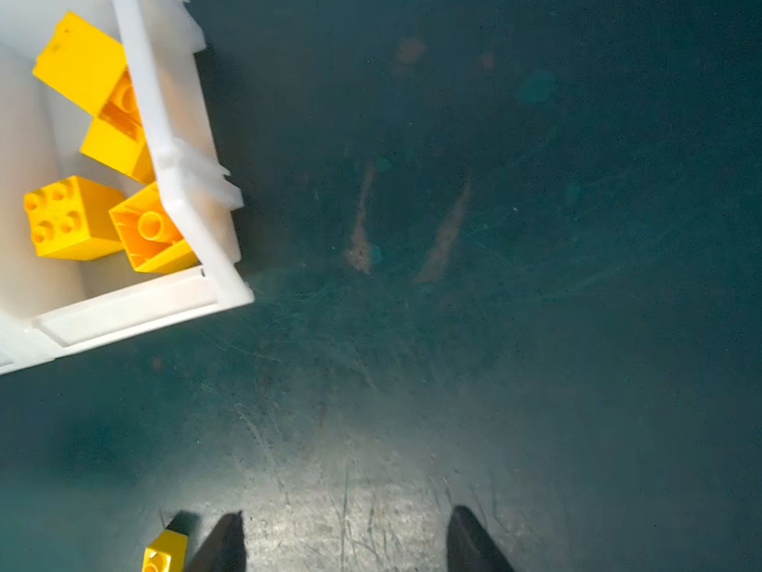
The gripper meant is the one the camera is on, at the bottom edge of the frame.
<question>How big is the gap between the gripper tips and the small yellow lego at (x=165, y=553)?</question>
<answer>Approximately 18.5 cm.</answer>
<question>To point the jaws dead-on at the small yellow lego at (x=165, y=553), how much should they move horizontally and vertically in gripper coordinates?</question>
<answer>Left by 9.2 cm; down by 13.4 cm.</answer>
